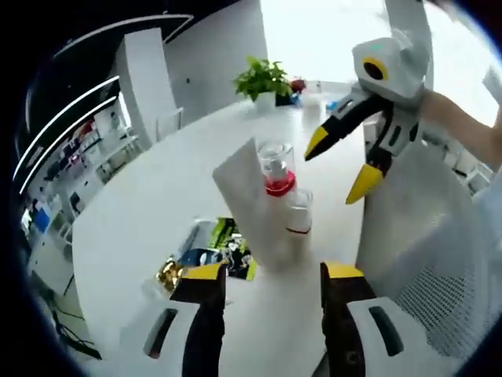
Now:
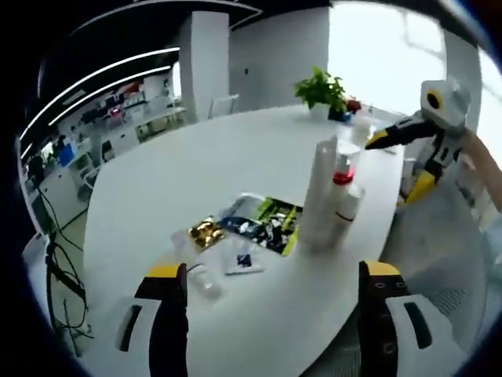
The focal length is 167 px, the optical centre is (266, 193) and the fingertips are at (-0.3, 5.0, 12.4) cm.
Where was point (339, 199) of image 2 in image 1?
[284, 213]
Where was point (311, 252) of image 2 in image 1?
[277, 270]
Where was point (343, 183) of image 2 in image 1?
[282, 193]
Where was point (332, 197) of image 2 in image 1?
[274, 213]
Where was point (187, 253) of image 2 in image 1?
[158, 301]
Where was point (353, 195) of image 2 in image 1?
[298, 205]
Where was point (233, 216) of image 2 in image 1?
[191, 249]
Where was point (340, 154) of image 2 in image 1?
[267, 161]
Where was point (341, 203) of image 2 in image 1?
[288, 216]
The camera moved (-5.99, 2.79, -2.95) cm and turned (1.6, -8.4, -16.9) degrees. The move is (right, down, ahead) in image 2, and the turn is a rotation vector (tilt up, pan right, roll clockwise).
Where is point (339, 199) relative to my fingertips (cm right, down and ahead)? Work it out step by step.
In image 1: (284, 213)
Lens distortion: too large to triangulate
Depth ≈ 21.6 cm
Right of the camera ≈ 10.1 cm
Down from the camera ≈ 0.9 cm
From the fingertips = (right, down, depth) − fingertips = (10.1, 0.9, 21.6) − (-0.3, 5.0, 12.4) = (10.4, -4.1, 9.2) cm
If I closed now, would that point be between the fingertips? no
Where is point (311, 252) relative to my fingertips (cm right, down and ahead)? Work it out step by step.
In image 1: (277, 270)
Lens distortion: too large to triangulate
Depth ≈ 25.9 cm
Right of the camera ≈ 7.5 cm
Down from the camera ≈ 9.9 cm
From the fingertips = (right, down, depth) − fingertips = (7.5, 9.9, 25.9) − (-0.3, 5.0, 12.4) = (7.8, 4.9, 13.5) cm
If I closed now, would that point be between the fingertips? no
